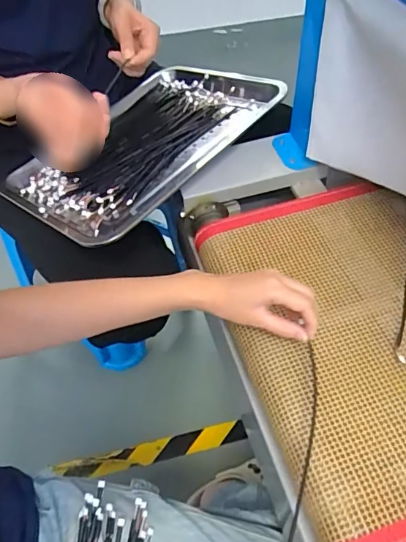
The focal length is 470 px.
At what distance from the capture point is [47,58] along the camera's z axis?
2.309 feet

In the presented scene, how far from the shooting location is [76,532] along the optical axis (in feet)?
1.516

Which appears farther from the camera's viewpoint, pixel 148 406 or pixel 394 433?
pixel 148 406

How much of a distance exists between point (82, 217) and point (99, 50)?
276 mm

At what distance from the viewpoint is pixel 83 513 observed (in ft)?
1.545

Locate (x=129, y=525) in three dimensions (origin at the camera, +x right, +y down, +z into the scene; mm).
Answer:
(-74, 254, 478)

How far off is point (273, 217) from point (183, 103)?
0.268 m

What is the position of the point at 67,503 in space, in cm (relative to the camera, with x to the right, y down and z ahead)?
(-13.6, 23.3, 47.9)

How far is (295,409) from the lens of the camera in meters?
0.480

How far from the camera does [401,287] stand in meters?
0.534

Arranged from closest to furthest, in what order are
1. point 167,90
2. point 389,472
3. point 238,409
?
point 389,472 → point 167,90 → point 238,409

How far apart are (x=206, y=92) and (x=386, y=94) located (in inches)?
12.70

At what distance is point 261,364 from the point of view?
1.668 ft

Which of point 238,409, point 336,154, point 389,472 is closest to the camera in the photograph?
point 389,472

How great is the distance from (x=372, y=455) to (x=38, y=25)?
71.1 centimetres

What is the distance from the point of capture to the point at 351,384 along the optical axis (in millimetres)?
477

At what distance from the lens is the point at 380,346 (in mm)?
489

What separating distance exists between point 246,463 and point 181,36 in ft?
5.696

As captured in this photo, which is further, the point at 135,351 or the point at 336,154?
the point at 135,351

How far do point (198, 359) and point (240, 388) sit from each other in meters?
0.124

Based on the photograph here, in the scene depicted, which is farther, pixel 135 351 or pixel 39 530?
pixel 135 351

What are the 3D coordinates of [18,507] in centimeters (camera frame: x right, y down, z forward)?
(-17.9, 22.9, 46.4)

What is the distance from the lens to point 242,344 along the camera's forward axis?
0.516m
